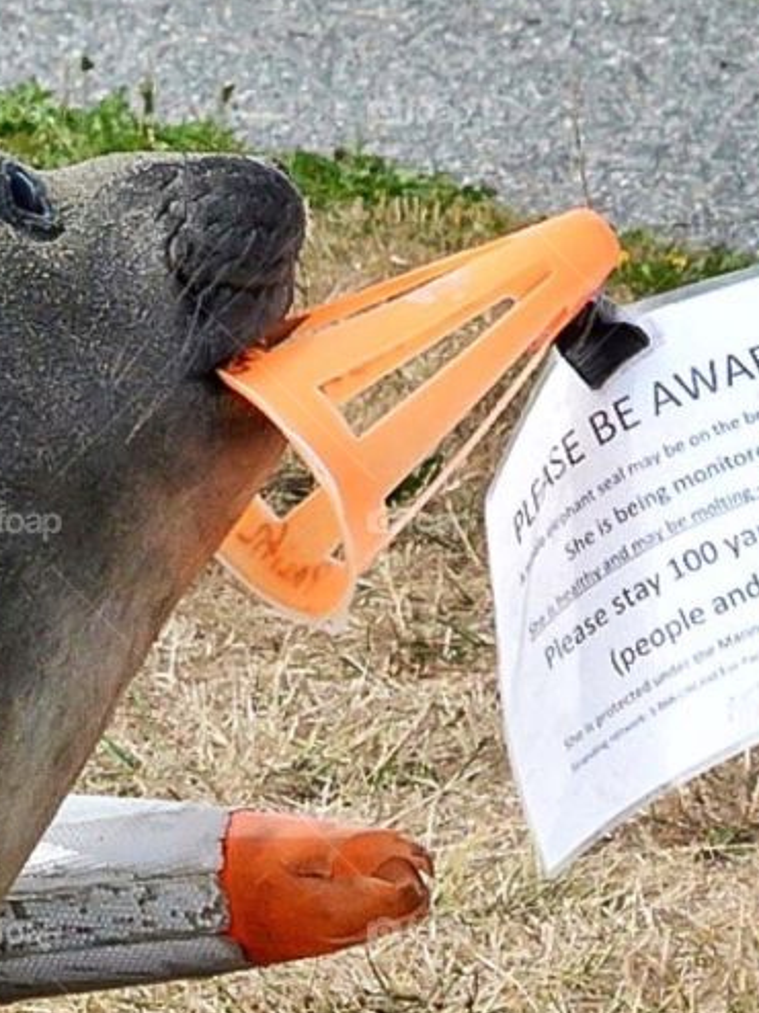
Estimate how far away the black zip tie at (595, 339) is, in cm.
385.4
